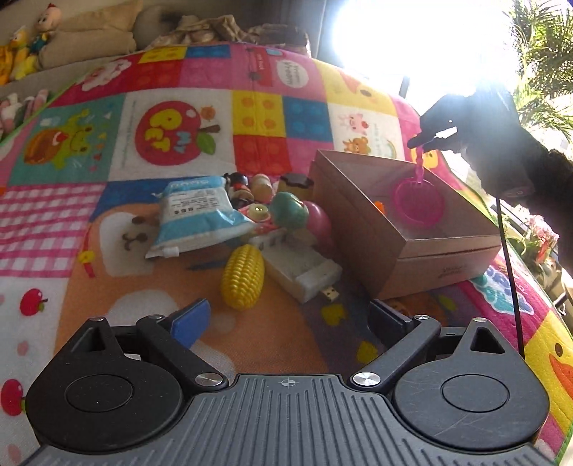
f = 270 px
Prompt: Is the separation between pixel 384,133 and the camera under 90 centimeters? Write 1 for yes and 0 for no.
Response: 1

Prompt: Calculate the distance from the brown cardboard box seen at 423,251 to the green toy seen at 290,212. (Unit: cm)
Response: 12.0 centimeters

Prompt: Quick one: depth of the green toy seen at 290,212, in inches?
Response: 9.2 inches

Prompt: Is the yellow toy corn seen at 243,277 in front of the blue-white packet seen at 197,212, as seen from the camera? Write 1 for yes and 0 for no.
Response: 1

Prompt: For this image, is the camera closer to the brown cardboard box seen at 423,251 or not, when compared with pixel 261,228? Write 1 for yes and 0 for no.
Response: 1

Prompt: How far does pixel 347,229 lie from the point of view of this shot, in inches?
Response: 10.6 inches

